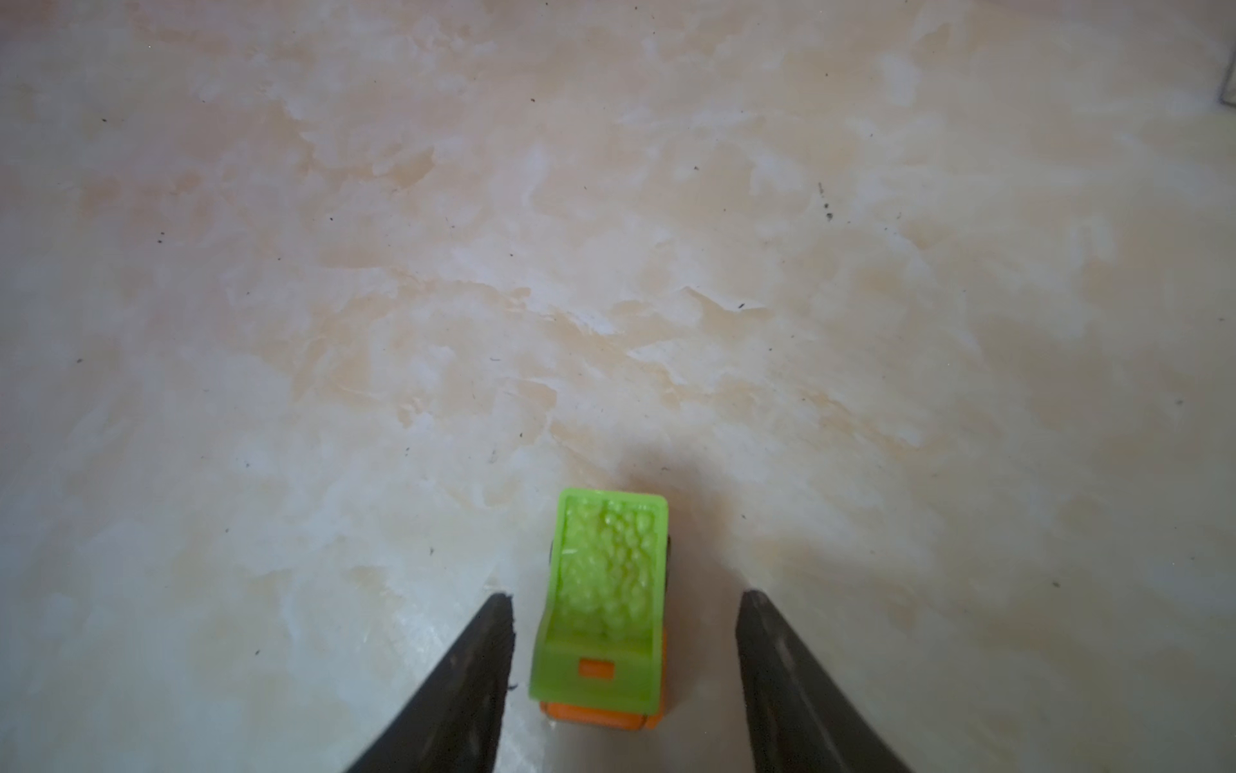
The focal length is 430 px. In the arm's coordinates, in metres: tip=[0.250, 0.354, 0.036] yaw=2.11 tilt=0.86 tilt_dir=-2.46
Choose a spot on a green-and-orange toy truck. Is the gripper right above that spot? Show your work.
Green-and-orange toy truck: pixel (609, 588)
Spot straight below the gripper: (619, 614)
Offset right in the picture ~ -0.001 m
Offset up in the picture ~ 0.005 m
Picture right, in the arm's axes = (cos(yaw), sin(yaw)) = (cos(2.11), sin(2.11)) = (-0.513, 0.858)
Picture up, in the arm's axes = (-sin(yaw), cos(yaw)) = (-0.858, -0.513)
Move = offset right * picture right + offset up * picture up = -0.001 * (-0.513, 0.858) + 0.005 * (-0.858, -0.513) = (-0.004, -0.003) m
New position = tip + move = (0.250, 0.354) + (-0.004, -0.003) = (0.246, 0.351) m
Length of the move = sqrt((-0.004)**2 + (-0.003)**2) = 0.005 m
Lined up (within 0.02 m)? 0.005 < 0.02, so yes
